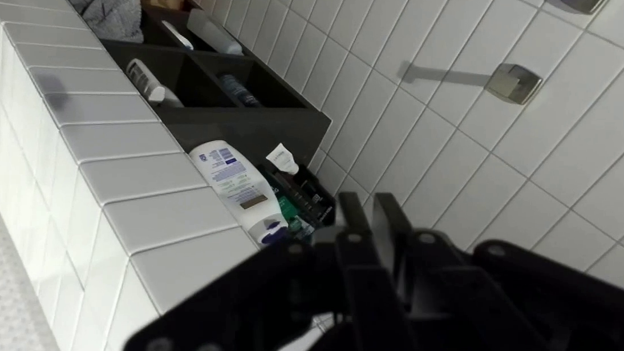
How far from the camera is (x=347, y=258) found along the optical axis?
11.7cm

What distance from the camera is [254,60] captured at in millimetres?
1103

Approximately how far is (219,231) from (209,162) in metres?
0.262

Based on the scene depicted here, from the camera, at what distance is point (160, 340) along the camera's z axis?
0.084 m

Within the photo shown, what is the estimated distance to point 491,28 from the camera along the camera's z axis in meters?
0.729

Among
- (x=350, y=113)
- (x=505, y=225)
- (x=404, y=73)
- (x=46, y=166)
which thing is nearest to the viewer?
(x=46, y=166)

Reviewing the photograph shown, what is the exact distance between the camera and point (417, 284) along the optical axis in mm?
125

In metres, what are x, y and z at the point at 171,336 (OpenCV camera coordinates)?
(-0.029, 0.033, 0.085)

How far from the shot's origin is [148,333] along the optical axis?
86 mm

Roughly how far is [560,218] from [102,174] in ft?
2.230

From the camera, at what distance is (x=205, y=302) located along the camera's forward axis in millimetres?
96

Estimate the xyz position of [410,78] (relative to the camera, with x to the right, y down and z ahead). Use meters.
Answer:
(0.196, -0.192, 0.839)

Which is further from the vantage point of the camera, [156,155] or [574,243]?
[574,243]

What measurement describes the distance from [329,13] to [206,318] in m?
0.961

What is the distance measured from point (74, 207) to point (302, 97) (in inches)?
24.96

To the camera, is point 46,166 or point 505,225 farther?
point 505,225

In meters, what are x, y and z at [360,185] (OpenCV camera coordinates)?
(0.108, 0.023, 0.951)

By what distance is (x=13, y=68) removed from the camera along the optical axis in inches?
24.48

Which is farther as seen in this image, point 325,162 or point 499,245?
point 325,162

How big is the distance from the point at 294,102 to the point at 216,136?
314mm

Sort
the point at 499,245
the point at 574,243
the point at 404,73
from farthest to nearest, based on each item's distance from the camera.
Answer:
the point at 404,73
the point at 574,243
the point at 499,245

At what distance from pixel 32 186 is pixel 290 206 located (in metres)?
0.449

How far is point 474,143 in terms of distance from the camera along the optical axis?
0.768m
